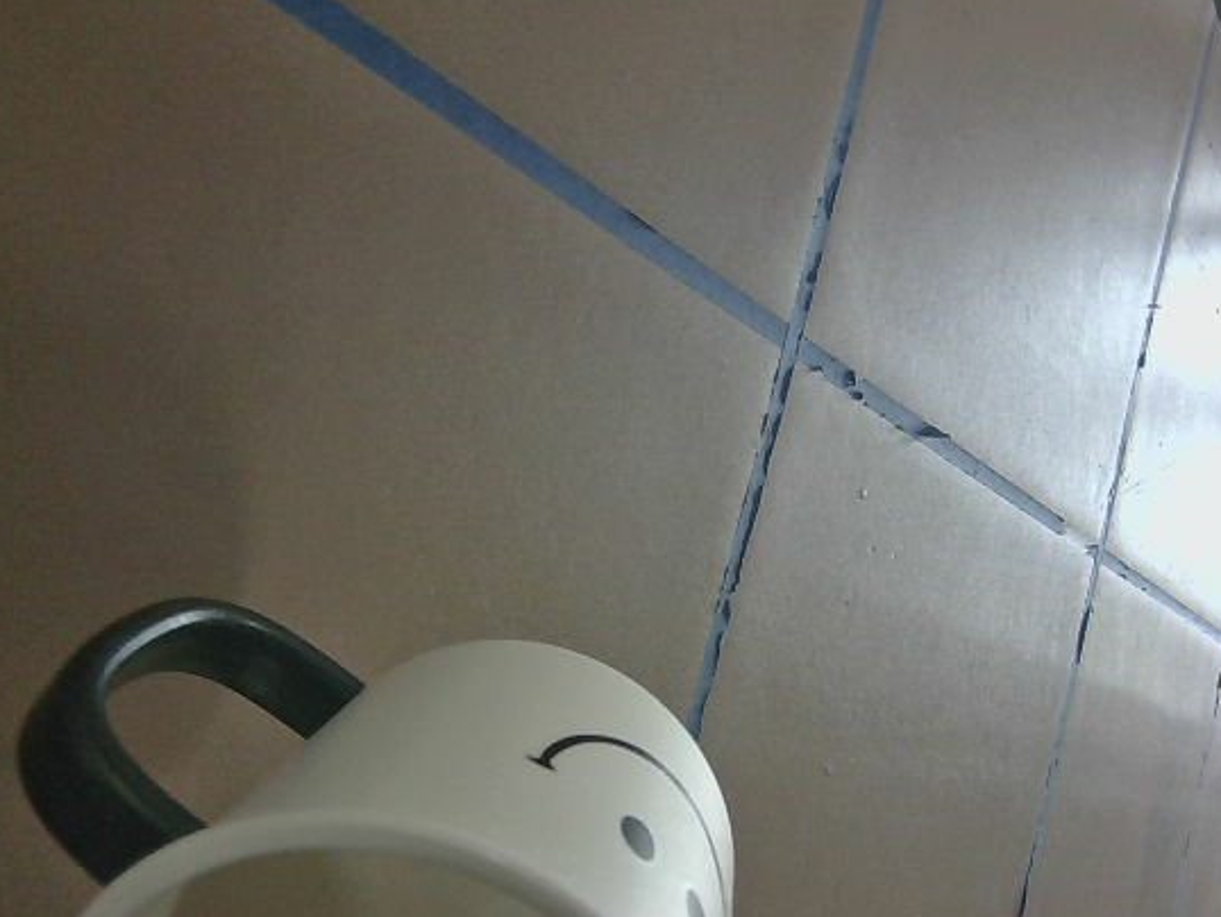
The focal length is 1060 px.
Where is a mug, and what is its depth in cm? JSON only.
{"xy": [482, 875], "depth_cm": 12.5}
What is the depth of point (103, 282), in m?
0.22
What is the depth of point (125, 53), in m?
0.22
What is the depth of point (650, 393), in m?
0.35
